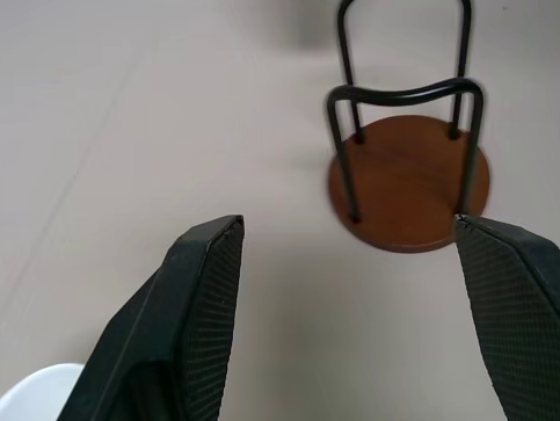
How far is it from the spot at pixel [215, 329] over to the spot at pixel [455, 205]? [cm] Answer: Approximately 21.3 cm.
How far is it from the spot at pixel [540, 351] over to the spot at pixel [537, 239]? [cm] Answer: Approximately 1.9 cm.
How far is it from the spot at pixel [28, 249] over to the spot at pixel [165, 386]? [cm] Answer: Approximately 30.7 cm.
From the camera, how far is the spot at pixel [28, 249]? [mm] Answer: Somewhere near 324 mm.
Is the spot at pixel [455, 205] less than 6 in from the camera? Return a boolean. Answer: False
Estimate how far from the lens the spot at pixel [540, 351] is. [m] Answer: 0.067 m, roughly.
